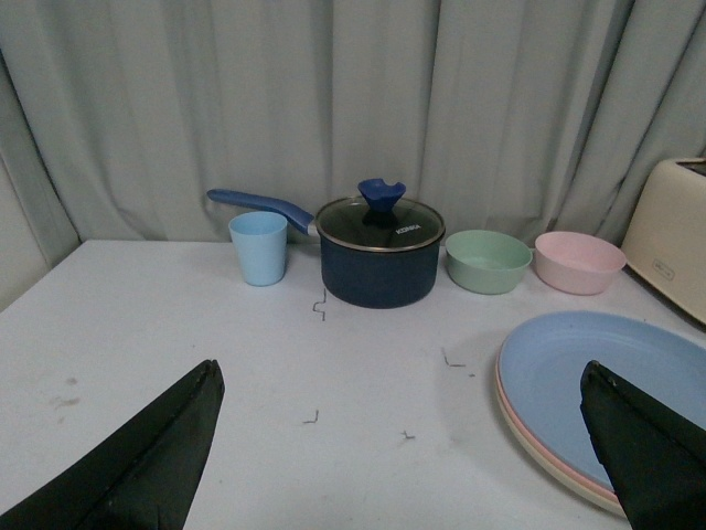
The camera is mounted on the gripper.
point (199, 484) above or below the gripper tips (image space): below
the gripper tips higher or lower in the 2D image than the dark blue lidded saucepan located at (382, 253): lower
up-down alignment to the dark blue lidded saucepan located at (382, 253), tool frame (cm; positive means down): 16
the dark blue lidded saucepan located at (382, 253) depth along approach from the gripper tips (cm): 37
